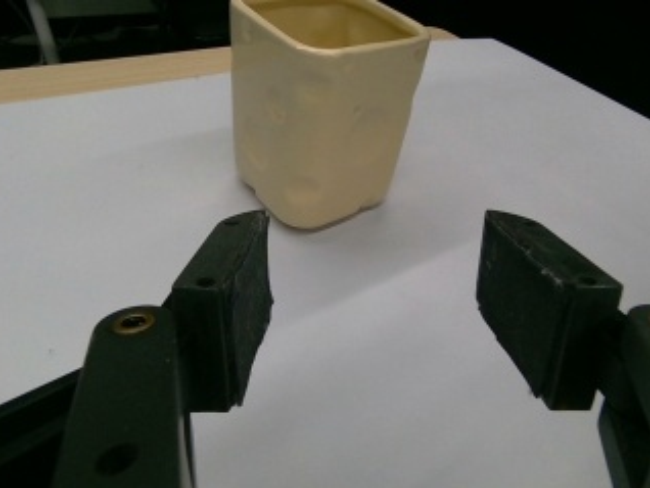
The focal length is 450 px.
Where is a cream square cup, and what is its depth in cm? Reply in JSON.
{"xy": [328, 56], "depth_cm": 18.7}
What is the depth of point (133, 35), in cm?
184.2
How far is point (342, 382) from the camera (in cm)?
20.1
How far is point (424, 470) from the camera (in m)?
0.18
